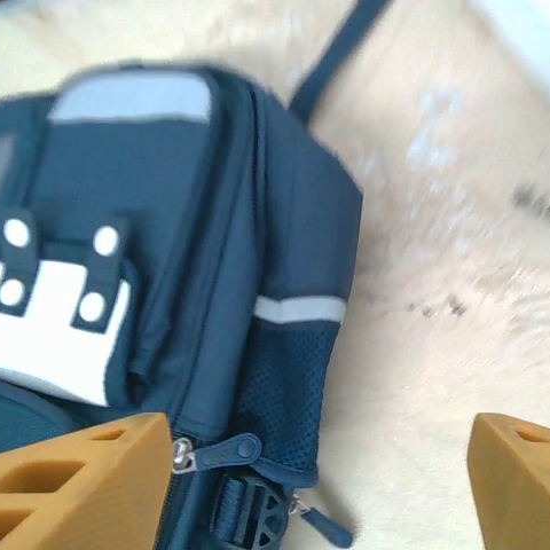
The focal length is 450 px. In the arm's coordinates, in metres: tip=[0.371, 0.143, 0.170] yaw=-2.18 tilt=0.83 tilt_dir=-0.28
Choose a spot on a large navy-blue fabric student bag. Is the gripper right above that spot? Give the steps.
Large navy-blue fabric student bag: pixel (157, 224)
Where the gripper would land: (424, 422)
Error right in the image: about -0.114 m
Error up in the image: about 0.095 m
Image right, in the arm's axes = (cos(yaw), sin(yaw)) = (cos(-2.18), sin(-2.18)) = (-0.572, -0.820)
Image up, in the arm's axes = (-sin(yaw), cos(yaw)) = (0.820, -0.572)
Move = error right * image right + error up * image up = -0.114 * (-0.572, -0.820) + 0.095 * (0.820, -0.572) = (0.143, 0.039) m
Target = tip + move = (0.371, 0.143) + (0.143, 0.039) = (0.514, 0.182) m
Distance to move = sqrt(0.143^2 + 0.039^2) = 0.148 m
Lined up (within 0.02 m)? 0.148 >= 0.02, so no
